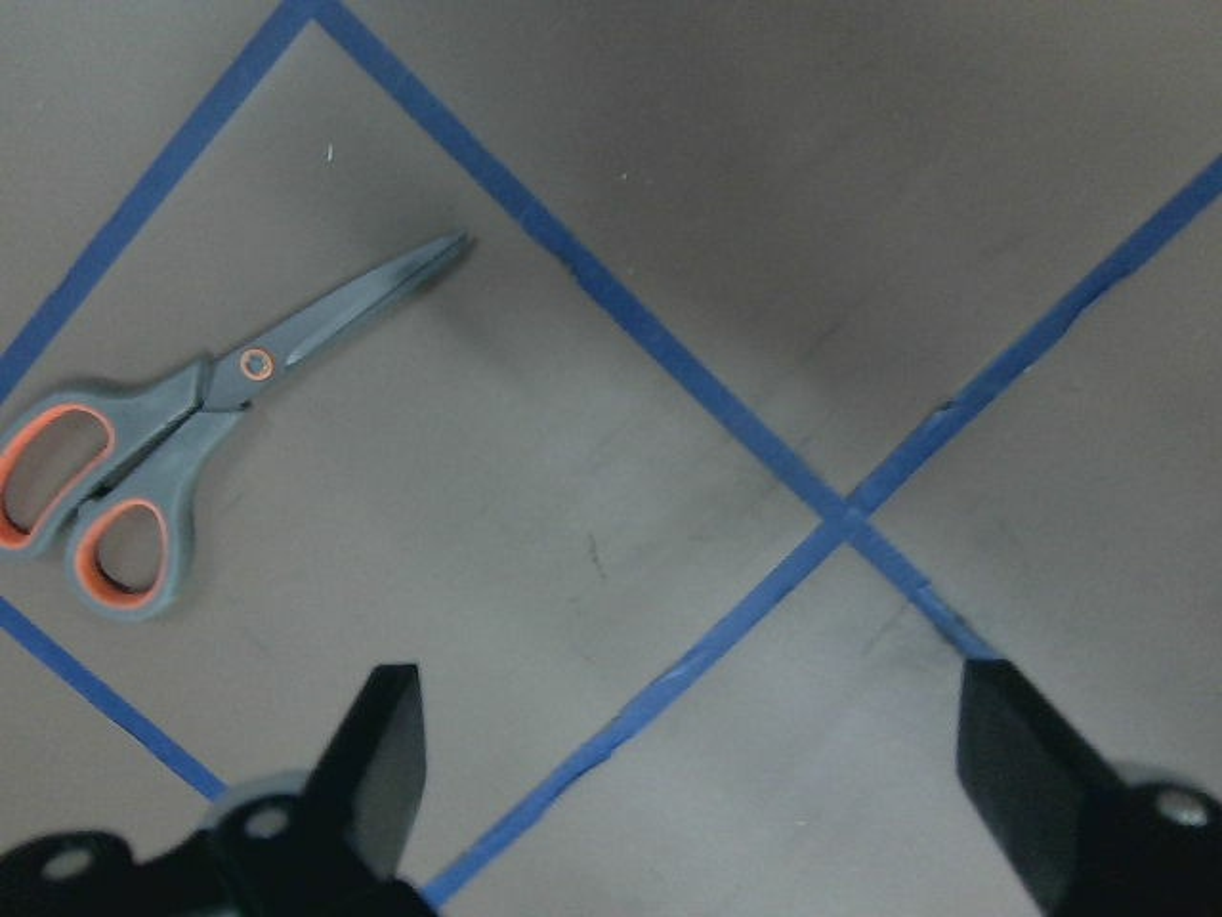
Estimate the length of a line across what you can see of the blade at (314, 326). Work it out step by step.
Physical span ≈ 9.8 cm
Endpoints: (207, 399), (452, 233)
Apparent span = √((452 − 207)² + (399 − 233)²) = 296 px
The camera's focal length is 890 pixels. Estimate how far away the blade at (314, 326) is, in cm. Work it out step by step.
Distance from the camera = focal length × physical span ÷ apparent span = 890 × 9.8 ÷ 296 = 29.5 cm
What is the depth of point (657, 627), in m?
0.31
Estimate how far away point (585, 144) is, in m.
0.28
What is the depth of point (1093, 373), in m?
0.29
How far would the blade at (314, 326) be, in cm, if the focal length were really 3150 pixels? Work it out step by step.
Distance from the camera = focal length × physical span ÷ apparent span = 3150 × 9.8 ÷ 296 = 104.3 cm
